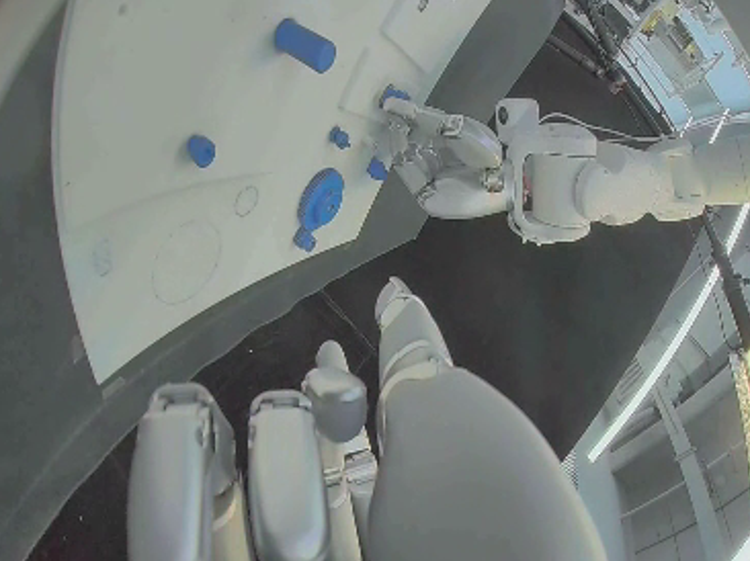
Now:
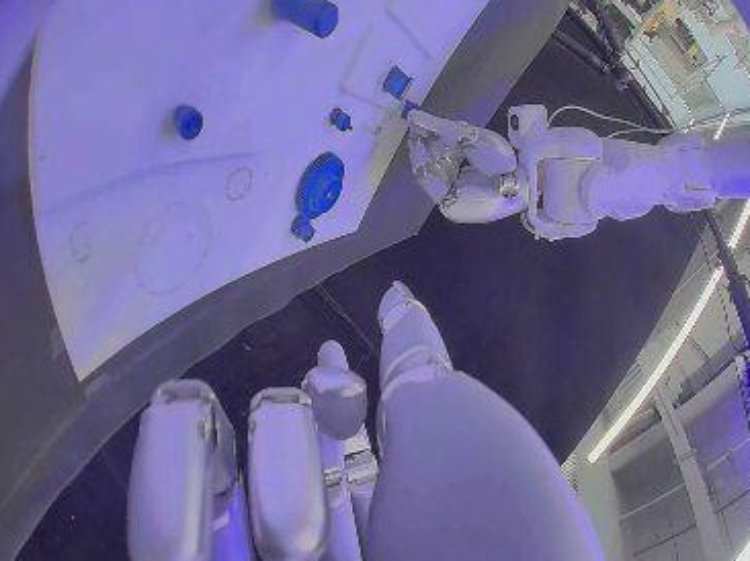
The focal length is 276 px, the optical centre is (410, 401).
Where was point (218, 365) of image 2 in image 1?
[224, 368]
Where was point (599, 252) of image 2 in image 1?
[596, 252]
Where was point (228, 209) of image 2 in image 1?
[237, 225]
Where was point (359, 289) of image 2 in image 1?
[359, 293]
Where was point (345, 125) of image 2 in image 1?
[343, 143]
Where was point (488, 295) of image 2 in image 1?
[487, 297]
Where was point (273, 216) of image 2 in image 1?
[277, 229]
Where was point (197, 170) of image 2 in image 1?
[209, 191]
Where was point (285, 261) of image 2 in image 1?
[290, 269]
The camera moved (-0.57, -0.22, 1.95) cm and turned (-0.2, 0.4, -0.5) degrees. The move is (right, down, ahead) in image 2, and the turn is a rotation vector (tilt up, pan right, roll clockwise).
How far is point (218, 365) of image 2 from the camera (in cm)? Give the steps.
Same point in image 1: (224, 368)
Lens distortion: too large to triangulate
Depth by eye ~ 56.5 cm
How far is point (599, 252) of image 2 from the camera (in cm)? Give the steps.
Same point in image 1: (596, 252)
Lens distortion: too large to triangulate
Depth by eye ~ 91.1 cm
